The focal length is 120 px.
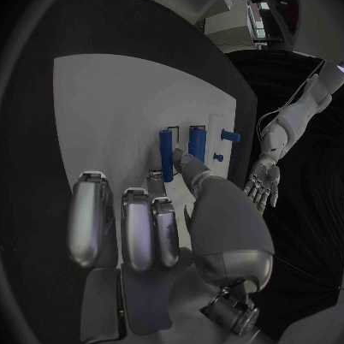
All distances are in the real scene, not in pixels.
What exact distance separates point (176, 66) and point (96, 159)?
0.140 m

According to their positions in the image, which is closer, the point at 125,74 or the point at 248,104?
the point at 125,74

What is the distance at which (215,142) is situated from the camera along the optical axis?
0.778ft

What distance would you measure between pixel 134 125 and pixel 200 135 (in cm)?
8.9

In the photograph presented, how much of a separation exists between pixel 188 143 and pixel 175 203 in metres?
0.088

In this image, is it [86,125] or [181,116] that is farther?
[181,116]

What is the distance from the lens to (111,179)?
0.376 ft

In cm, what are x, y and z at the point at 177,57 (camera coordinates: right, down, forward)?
(0.6, -13.2, 13.6)

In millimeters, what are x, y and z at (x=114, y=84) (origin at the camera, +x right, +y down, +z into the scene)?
(-57, -70, 95)

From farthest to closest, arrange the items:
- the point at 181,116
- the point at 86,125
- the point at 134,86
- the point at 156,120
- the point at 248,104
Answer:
the point at 248,104 → the point at 181,116 → the point at 156,120 → the point at 134,86 → the point at 86,125

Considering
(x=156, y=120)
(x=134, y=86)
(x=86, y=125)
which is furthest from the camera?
(x=156, y=120)

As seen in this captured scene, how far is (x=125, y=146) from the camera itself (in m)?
0.118

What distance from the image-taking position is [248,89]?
37.3cm

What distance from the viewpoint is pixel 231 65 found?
0.792 ft

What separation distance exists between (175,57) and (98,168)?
150 mm

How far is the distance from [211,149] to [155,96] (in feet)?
0.499

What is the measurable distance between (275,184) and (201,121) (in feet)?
0.965

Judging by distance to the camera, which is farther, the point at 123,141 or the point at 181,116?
the point at 181,116

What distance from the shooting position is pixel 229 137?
0.771ft

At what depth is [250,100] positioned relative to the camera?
41.7 cm

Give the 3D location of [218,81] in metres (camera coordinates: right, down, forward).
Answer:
(0.100, -0.163, 0.215)

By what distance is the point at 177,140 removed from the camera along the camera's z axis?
155 millimetres

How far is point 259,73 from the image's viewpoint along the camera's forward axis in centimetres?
94.3
